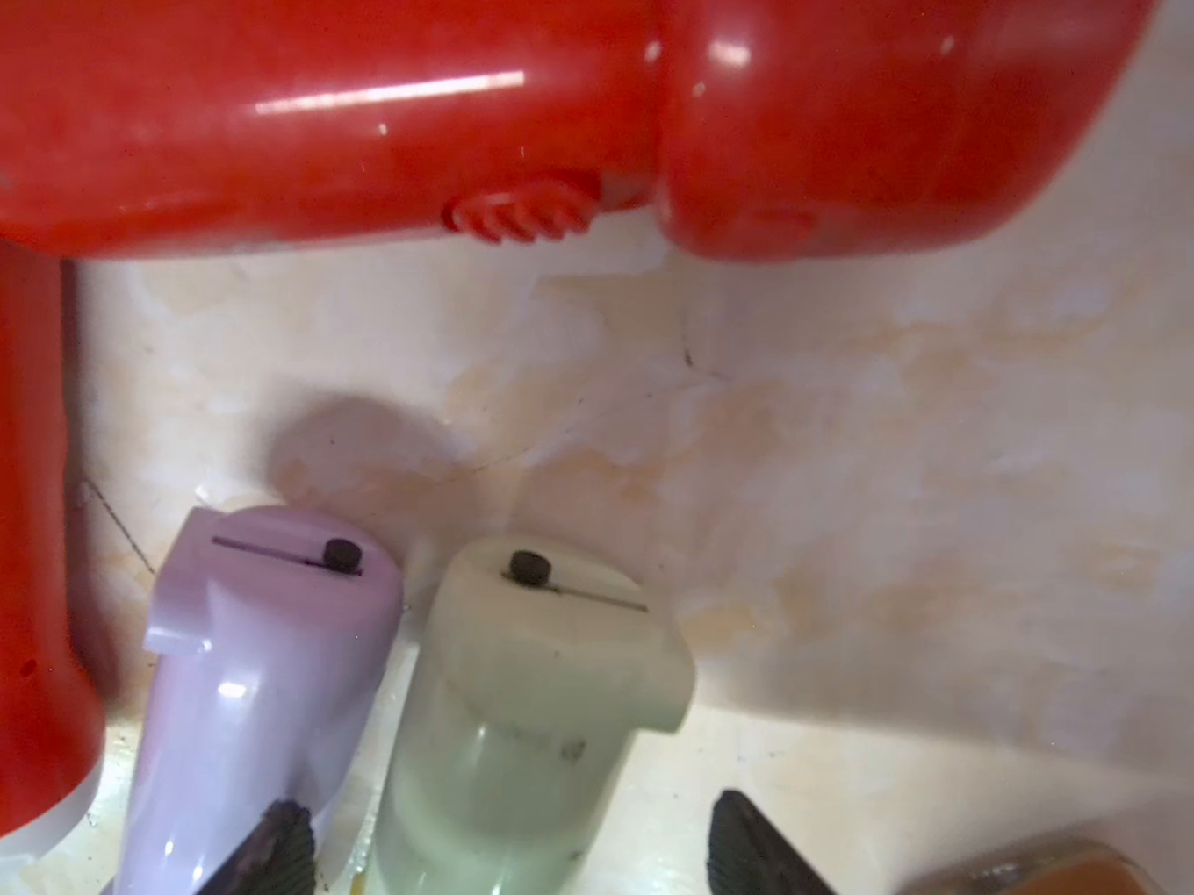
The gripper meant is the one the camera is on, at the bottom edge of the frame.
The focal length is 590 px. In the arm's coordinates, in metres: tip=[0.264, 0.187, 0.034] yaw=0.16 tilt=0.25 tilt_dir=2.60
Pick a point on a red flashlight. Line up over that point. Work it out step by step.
Red flashlight: at (326, 127)
Spot straight below the gripper: (513, 834)
Offset right in the picture ~ -0.018 m
Offset up in the picture ~ 0.092 m
Picture right, in the arm's axes = (cos(yaw), sin(yaw)) = (cos(0.16), sin(0.16)) = (0.987, 0.159)
Picture up, in the arm's axes = (-sin(yaw), cos(yaw)) = (-0.159, 0.987)
Move = offset right * picture right + offset up * picture up = -0.018 * (0.987, 0.159) + 0.092 * (-0.159, 0.987) = (-0.032, 0.088) m
Target = tip + move = (0.264, 0.187) + (-0.032, 0.088) = (0.232, 0.275) m
Length of the move = sqrt((-0.032)**2 + 0.088**2) = 0.094 m
Already lined up (within 0.02 m)? 0.094 >= 0.02, so no
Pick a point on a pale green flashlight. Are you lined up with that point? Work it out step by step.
Pale green flashlight: at (510, 712)
Spot straight below the gripper: (513, 834)
Offset right in the picture ~ 0.001 m
Offset up in the picture ~ 0.027 m
Picture right, in the arm's axes = (cos(yaw), sin(yaw)) = (cos(0.16), sin(0.16)) = (0.987, 0.159)
Picture up, in the arm's axes = (-sin(yaw), cos(yaw)) = (-0.159, 0.987)
Move = offset right * picture right + offset up * picture up = 0.001 * (0.987, 0.159) + 0.027 * (-0.159, 0.987) = (-0.003, 0.027) m
Target = tip + move = (0.264, 0.187) + (-0.003, 0.027) = (0.261, 0.214) m
Length of the move = sqrt((-0.003)**2 + 0.027**2) = 0.027 m
Lined up (within 0.02 m)? 0.027 >= 0.02, so no
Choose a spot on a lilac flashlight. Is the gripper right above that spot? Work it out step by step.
Lilac flashlight: at (255, 665)
Spot straight below the gripper: (513, 834)
Offset right in the picture ~ -0.037 m
Offset up in the picture ~ 0.029 m
Picture right, in the arm's axes = (cos(yaw), sin(yaw)) = (cos(0.16), sin(0.16)) = (0.987, 0.159)
Picture up, in the arm's axes = (-sin(yaw), cos(yaw)) = (-0.159, 0.987)
Move = offset right * picture right + offset up * picture up = -0.037 * (0.987, 0.159) + 0.029 * (-0.159, 0.987) = (-0.041, 0.023) m
Target = tip + move = (0.264, 0.187) + (-0.041, 0.023) = (0.223, 0.210) m
Length of the move = sqrt((-0.041)**2 + 0.023**2) = 0.047 m
Lined up (within 0.02 m)? 0.047 >= 0.02, so no
